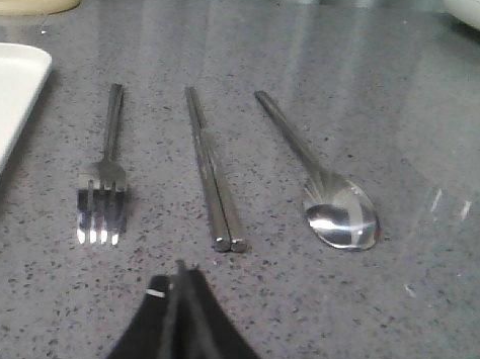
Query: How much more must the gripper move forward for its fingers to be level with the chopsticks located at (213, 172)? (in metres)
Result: Around 0.160 metres forward.
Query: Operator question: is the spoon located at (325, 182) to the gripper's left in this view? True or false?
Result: false
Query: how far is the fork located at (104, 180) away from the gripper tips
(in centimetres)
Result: Estimated at 13.8 centimetres.
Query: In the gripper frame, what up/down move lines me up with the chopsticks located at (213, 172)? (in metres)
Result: It's 0.024 metres down in the gripper's frame.
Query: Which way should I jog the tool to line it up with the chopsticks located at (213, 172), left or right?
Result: The chopsticks located at (213, 172)? right.
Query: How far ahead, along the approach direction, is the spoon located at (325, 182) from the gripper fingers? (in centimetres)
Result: About 16.1 centimetres along the axis.
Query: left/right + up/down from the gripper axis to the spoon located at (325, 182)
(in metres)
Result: The gripper should go 0.082 metres right and 0.030 metres down.
